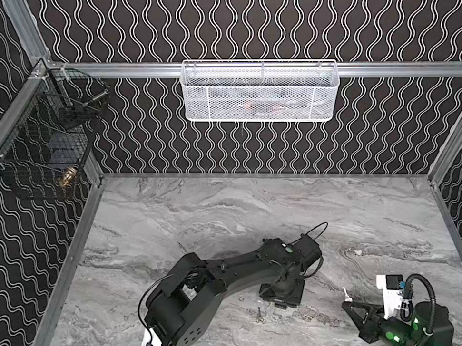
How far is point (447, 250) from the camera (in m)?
1.040
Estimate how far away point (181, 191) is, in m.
1.196
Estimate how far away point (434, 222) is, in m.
1.112
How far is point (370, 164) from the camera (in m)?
1.232
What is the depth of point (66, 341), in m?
0.878
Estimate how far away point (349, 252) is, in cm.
103.9
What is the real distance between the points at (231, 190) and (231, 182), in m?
0.039
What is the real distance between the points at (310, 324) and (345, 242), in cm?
28.4
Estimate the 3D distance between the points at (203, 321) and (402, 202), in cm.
87.7
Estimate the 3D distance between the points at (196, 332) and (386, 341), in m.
0.407
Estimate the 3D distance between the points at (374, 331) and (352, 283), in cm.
26.0
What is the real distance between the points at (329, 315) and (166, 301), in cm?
51.1
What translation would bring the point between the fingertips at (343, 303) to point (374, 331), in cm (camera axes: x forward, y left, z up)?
-9.4, -3.7, -3.3
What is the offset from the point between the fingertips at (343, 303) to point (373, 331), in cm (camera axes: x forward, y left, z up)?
-9.8, -3.3, -3.3
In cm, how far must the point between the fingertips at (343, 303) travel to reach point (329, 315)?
12.1
